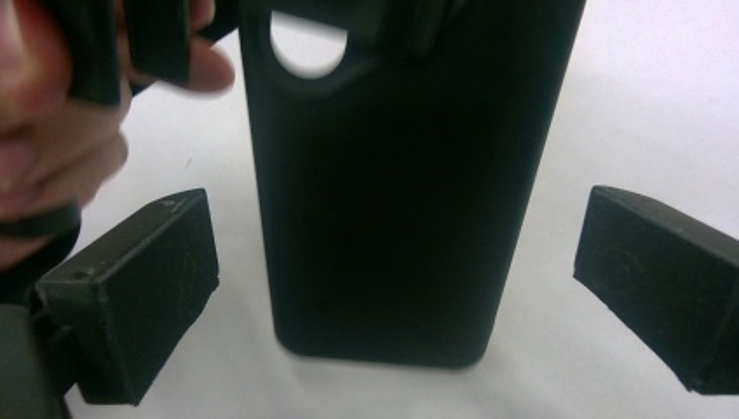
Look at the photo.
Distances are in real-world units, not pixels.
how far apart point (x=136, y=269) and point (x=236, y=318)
About 15.7 centimetres
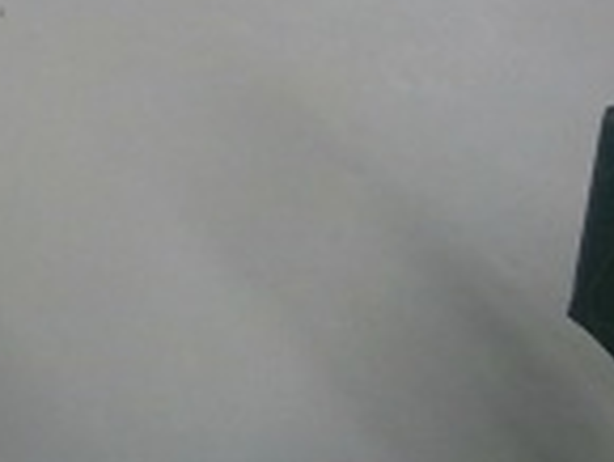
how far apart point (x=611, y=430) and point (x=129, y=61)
About 9.9 centimetres
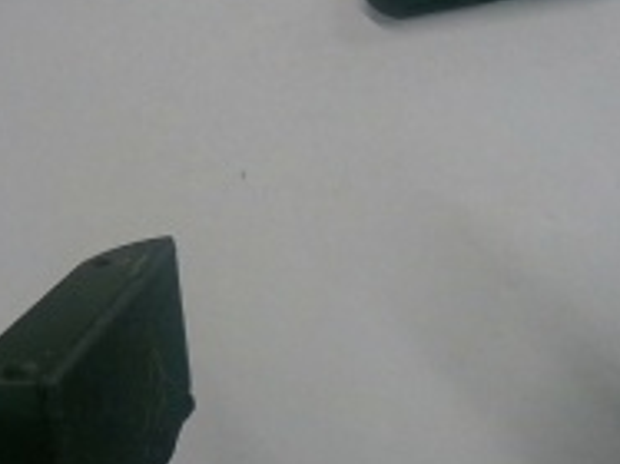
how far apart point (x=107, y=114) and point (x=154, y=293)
About 14.4 centimetres
